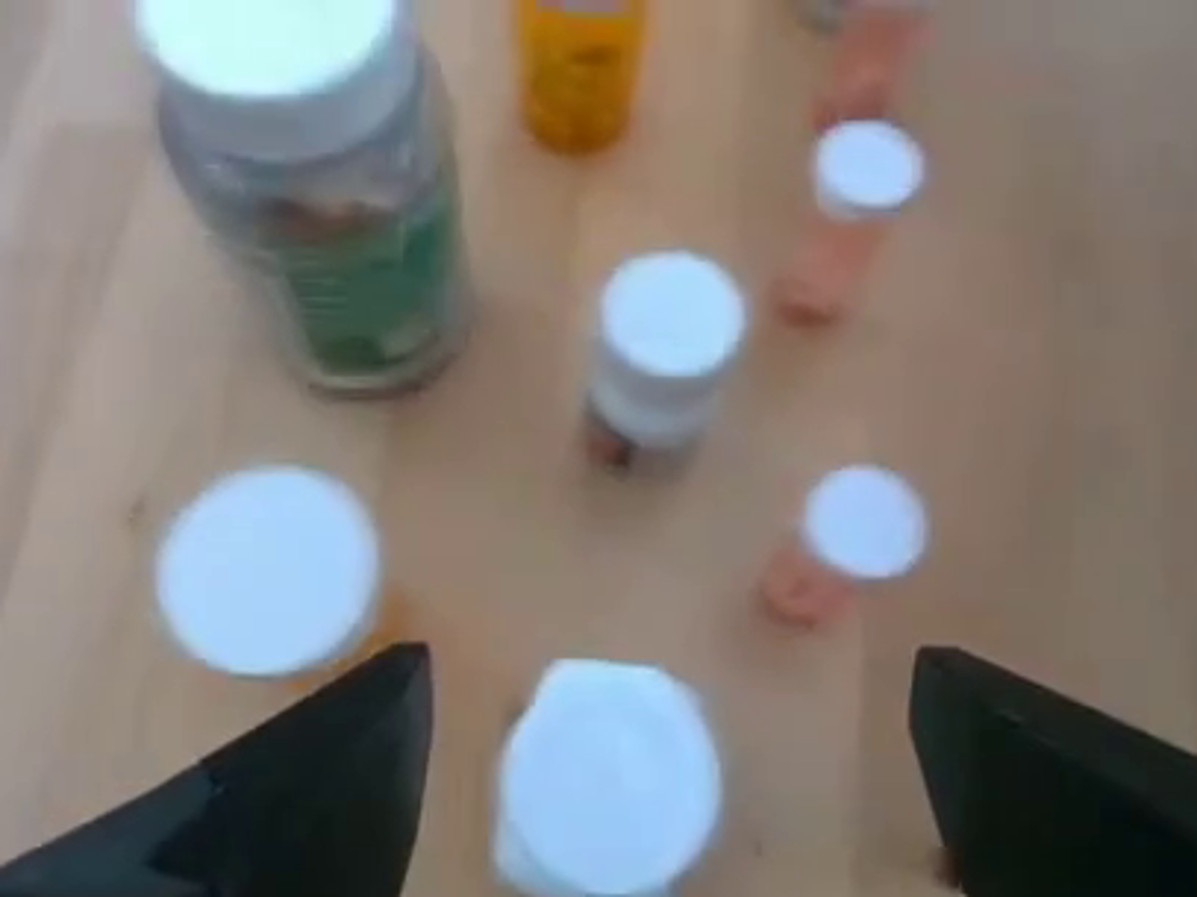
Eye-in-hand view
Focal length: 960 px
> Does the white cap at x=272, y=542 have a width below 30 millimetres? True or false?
false
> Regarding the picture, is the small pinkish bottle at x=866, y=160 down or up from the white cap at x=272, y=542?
up
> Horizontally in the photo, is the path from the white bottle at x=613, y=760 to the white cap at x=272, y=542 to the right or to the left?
left
